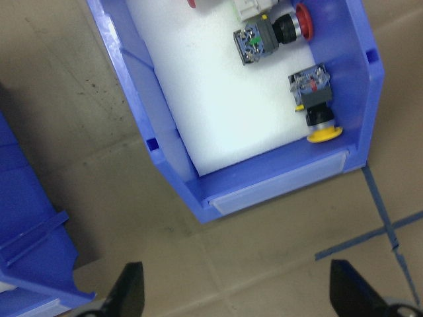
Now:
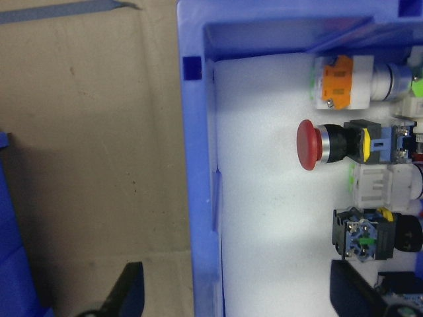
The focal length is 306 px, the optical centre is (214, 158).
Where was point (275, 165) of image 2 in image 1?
[180, 18]
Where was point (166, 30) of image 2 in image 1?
out of view
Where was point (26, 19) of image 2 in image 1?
out of view
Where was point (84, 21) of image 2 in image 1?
out of view
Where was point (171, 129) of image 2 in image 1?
hidden
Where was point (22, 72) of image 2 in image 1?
out of view
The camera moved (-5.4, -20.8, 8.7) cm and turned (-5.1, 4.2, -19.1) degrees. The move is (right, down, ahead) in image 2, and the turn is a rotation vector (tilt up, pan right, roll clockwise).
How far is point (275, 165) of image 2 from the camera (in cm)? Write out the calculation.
Same point in image 1: (180, 18)
Lens distortion: small
Corrected for the turn = (180, 18) rotated by (5.1, -4.2, 19.1) degrees = (210, -24)
Parallax in y = -24 - 165 = -189 px
Pixels from centre = -24 - 158 = -182 px
Depth = (focal length * move down - pixels from centre * move ahead) / parallax = (306 * (-20.8) - (-182) * 8.7) / (-189) = (-6364.8 - (-1583.4)) / (-189) = -4781.4 / (-189) = 25.3 cm
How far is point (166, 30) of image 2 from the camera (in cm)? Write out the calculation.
Same point in image 1: out of view, so can't triangulate
Depth ≈ 24.9 cm
